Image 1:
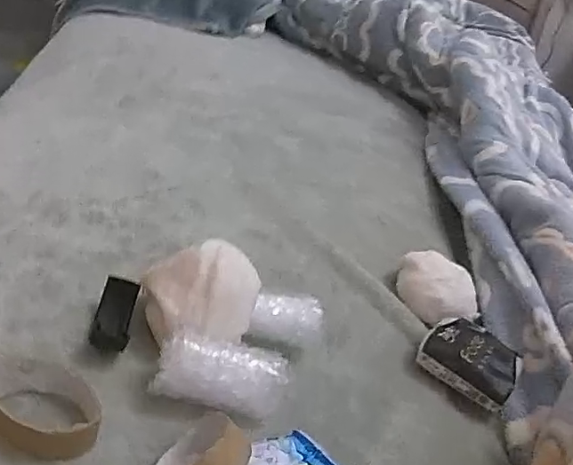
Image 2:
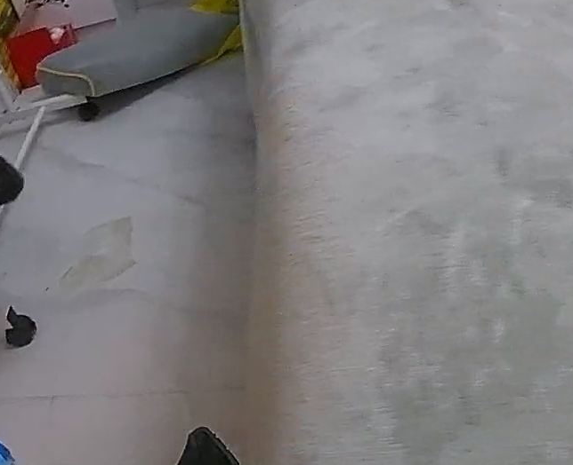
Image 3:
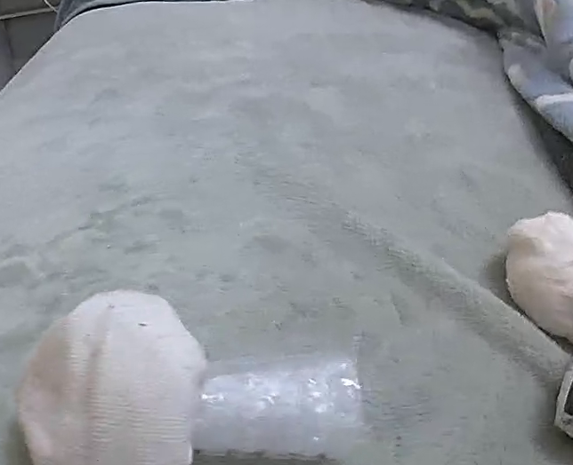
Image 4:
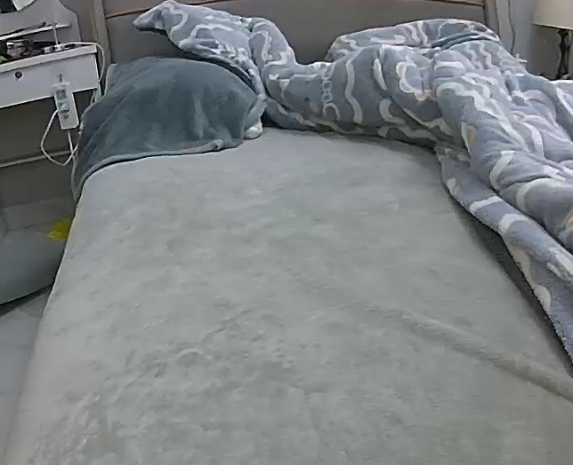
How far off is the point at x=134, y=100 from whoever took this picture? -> The point at x=134, y=100 sits about 45.5 inches away.
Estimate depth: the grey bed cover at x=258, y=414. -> Its depth is about 14.4 inches.
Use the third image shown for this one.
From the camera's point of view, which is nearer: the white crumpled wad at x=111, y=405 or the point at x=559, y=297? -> The white crumpled wad at x=111, y=405 is nearer the lens.
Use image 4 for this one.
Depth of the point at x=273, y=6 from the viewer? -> Around 70.1 inches.
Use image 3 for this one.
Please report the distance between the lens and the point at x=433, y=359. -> Somewhere near 8.5 inches.
